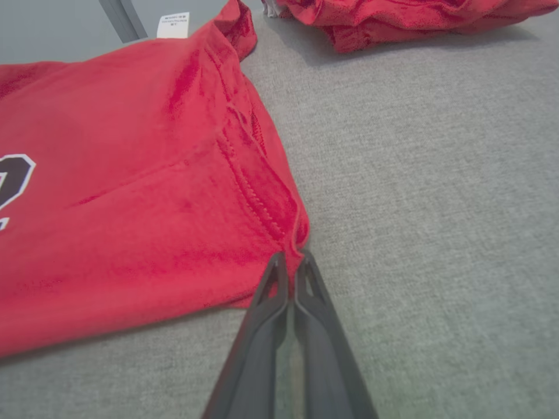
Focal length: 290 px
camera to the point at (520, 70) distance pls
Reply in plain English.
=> The point at (520, 70) appears at a camera distance of 16 centimetres.
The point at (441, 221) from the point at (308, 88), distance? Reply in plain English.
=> The real-world distance between the point at (441, 221) and the point at (308, 88) is approximately 11 centimetres.
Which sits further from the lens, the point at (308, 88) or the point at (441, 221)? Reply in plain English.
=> Measured from the camera, the farther of the point at (441, 221) and the point at (308, 88) is the point at (308, 88).
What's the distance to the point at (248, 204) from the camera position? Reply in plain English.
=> The distance from the camera to the point at (248, 204) is 12 centimetres.
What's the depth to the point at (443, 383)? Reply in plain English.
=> The camera is separated from the point at (443, 383) by 8 centimetres.
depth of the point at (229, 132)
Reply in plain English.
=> Measured from the camera, the point at (229, 132) is 14 centimetres away.
